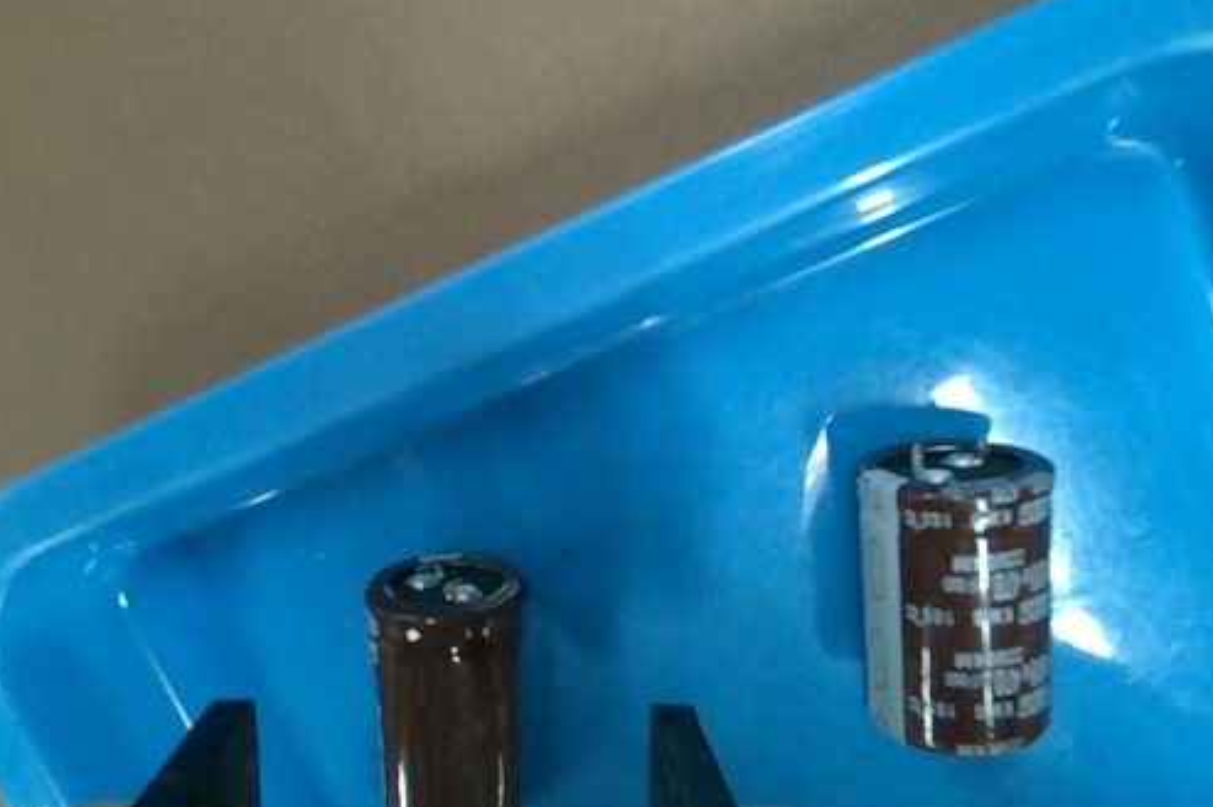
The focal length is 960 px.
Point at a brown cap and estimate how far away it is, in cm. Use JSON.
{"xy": [451, 724], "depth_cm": 16.8}
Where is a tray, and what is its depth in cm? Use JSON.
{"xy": [527, 313], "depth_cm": 14.5}
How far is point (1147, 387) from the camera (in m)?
0.163
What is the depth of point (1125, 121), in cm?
14.7
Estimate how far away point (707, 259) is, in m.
0.142
